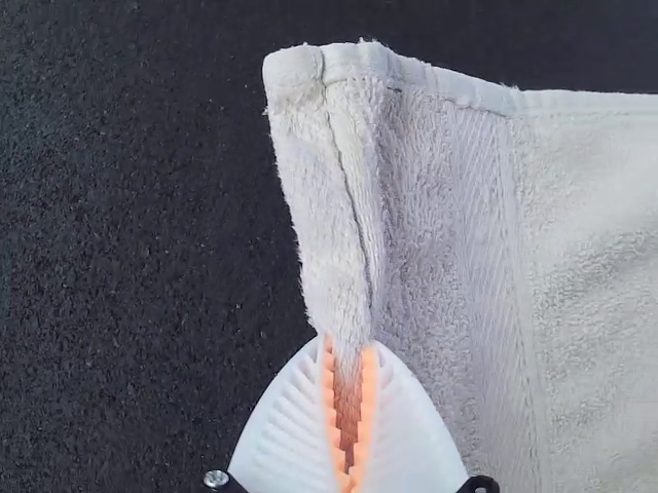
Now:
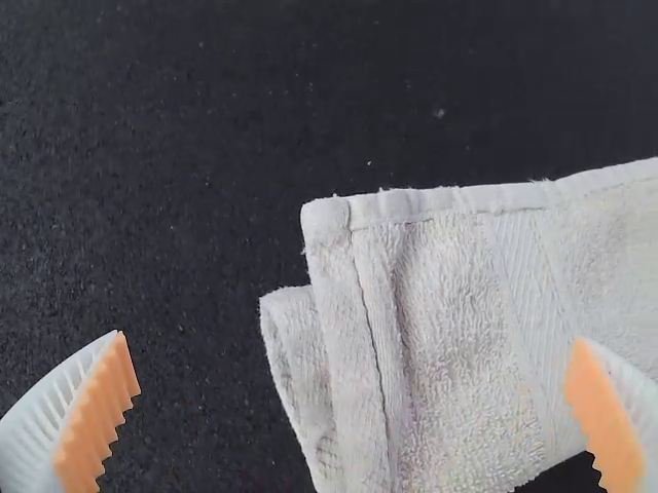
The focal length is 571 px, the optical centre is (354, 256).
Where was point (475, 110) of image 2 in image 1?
out of view
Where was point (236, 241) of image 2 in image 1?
out of view
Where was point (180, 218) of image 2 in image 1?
out of view
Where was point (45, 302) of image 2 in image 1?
out of view
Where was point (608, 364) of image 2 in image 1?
moved
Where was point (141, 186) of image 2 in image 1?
out of view
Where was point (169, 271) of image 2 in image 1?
out of view
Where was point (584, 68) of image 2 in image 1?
out of view
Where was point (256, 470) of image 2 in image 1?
out of view
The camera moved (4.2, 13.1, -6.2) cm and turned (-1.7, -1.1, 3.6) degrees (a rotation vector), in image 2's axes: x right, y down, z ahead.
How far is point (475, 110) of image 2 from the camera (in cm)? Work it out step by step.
In image 1: out of view, so can't triangulate
Estimated depth: about 21.3 cm
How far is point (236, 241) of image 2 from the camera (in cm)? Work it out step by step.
In image 1: out of view, so can't triangulate
Estimated depth: about 18.8 cm
